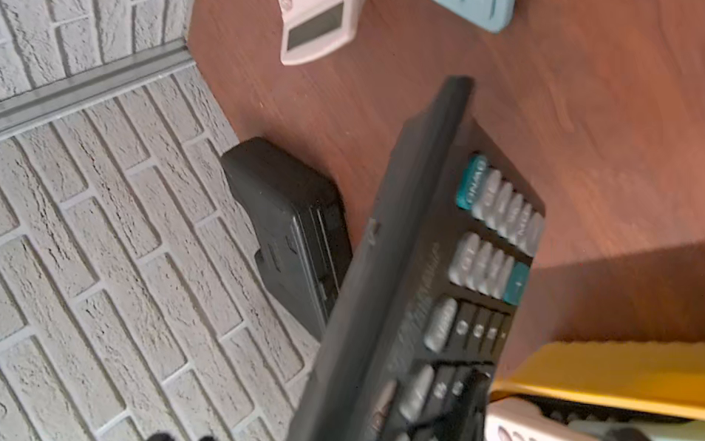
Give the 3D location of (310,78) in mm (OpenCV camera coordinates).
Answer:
(-41, -133, 494)

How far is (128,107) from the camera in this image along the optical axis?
0.80 metres

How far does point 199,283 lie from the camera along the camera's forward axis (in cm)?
79.5

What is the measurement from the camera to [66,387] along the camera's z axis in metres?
0.72

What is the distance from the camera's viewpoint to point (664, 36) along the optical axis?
0.21 meters

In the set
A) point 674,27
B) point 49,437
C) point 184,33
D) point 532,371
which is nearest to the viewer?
point 674,27

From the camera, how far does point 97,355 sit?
738 mm

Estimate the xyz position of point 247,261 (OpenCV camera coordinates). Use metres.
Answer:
(-0.165, 0.057, 0.823)

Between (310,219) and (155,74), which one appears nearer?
(310,219)

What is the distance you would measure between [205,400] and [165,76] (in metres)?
0.47

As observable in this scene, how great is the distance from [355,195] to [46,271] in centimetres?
47.6

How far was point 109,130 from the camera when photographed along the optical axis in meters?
0.79

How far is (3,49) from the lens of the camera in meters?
0.62

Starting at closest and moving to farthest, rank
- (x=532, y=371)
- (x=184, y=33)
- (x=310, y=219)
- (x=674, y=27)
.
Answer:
(x=674, y=27) < (x=532, y=371) < (x=310, y=219) < (x=184, y=33)

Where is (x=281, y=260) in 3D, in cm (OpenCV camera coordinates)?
(-8.8, 4.4, 64.6)

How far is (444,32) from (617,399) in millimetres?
226

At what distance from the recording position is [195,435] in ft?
2.50

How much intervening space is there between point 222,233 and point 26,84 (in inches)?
12.77

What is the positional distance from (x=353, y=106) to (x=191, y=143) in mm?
450

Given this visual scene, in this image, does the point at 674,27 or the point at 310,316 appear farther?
the point at 310,316

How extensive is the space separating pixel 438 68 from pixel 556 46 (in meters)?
0.10

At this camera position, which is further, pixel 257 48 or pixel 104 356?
pixel 104 356

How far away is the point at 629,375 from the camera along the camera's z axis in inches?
10.63
